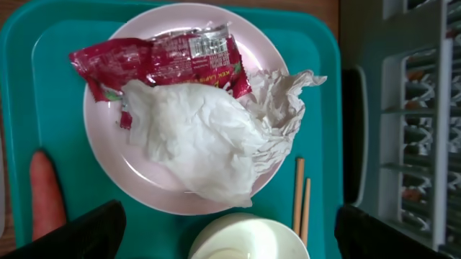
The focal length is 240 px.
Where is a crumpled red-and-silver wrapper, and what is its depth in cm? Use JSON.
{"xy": [162, 61], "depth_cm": 19.5}
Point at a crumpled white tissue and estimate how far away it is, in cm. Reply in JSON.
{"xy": [202, 137], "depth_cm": 18.8}
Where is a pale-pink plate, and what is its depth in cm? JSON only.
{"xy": [144, 173], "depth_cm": 20.4}
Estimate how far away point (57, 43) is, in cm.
19.3
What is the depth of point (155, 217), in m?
0.221
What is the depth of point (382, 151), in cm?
22.5
